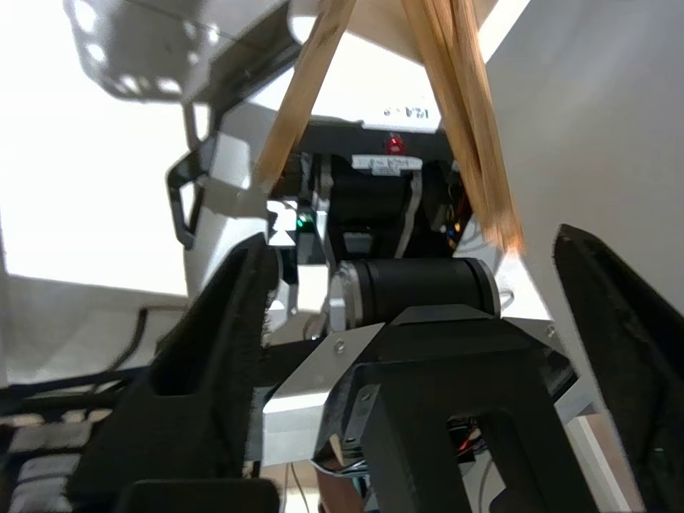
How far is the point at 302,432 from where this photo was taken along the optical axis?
41.9cm

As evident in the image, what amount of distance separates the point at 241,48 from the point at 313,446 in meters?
0.59

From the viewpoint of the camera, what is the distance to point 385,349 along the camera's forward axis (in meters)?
0.41

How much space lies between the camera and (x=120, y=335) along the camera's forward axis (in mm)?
1240

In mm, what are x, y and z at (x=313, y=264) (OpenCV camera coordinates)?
(-60, 17, 965)

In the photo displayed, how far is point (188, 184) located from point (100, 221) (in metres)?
0.40

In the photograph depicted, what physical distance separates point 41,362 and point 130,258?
0.49m

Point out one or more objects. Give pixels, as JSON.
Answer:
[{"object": "chopsticks", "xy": [469, 107]}]

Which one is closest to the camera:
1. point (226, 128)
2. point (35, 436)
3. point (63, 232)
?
point (35, 436)

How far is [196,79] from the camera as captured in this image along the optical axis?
757mm

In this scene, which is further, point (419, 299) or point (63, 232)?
point (63, 232)

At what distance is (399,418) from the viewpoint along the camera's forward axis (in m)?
0.38

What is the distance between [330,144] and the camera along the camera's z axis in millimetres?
593

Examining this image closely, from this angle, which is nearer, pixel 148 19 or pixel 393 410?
pixel 393 410

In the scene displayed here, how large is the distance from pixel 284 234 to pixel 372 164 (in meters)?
0.20

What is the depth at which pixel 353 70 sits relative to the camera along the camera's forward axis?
0.52 meters

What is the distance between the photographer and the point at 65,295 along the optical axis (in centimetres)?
109.2

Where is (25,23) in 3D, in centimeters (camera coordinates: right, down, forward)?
(-43.7, -32.2, 67.6)
